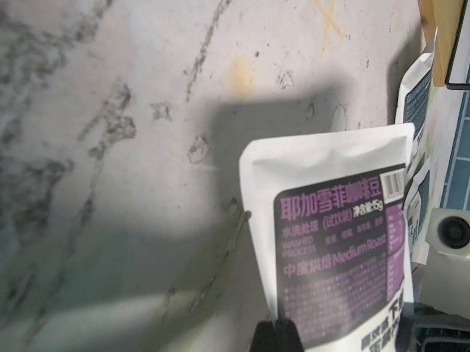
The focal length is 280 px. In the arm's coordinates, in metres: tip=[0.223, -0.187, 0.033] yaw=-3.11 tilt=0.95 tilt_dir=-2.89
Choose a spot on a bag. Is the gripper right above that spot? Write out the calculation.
Bag: pixel (339, 234)
Where the gripper would land: (230, 296)
Error right in the picture ≈ 0.034 m
Error up in the picture ≈ 0.018 m
Picture right, in the arm's axes = (cos(yaw), sin(yaw)) = (cos(-3.11), sin(-3.11)) = (-1.000, -0.032)
Picture up, in the arm's axes = (-sin(yaw), cos(yaw)) = (0.032, -1.000)
Move = error right × picture right + error up × picture up = 0.034 × (-1.000, -0.032) + 0.018 × (0.032, -1.000) = (-0.033, -0.019) m
Goal = tip + move = (0.223, -0.187) + (-0.033, -0.019) = (0.190, -0.206) m
Length of the move = √((-0.033)² + (-0.019)²) = 0.038 m
Lined up (within 0.02 m)? 0.038 ≥ 0.02, so no
